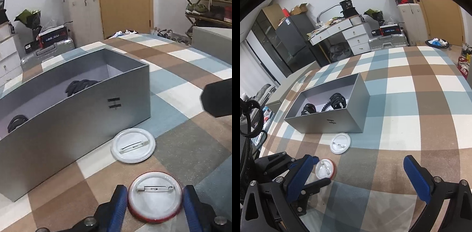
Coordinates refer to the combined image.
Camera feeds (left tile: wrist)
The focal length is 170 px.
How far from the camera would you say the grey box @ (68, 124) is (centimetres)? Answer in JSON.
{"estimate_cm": 13.2}
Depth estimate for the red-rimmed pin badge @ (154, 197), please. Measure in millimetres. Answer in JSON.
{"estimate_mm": 108}
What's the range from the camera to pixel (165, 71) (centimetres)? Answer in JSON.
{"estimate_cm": 26.7}
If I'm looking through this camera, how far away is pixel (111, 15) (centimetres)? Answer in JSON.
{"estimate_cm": 184.1}
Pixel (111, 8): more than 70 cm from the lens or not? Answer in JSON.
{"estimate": true}
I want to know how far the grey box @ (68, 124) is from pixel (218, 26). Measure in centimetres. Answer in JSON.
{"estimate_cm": 158.6}
